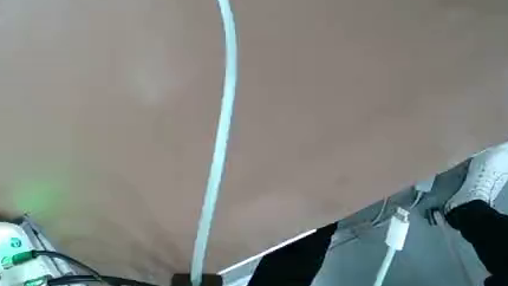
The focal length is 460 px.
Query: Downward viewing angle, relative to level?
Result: Roughly 67°.
